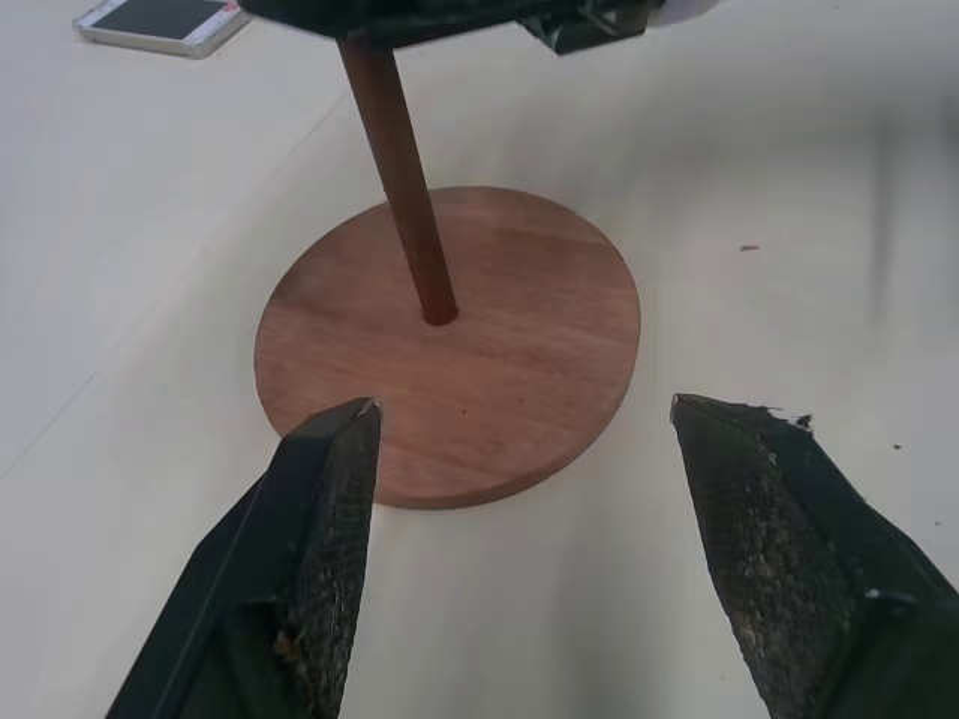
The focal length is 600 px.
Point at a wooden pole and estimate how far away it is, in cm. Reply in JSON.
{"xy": [370, 68], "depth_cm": 13.2}
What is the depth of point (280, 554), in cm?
6.2
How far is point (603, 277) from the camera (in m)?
0.220
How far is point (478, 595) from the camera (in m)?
0.169
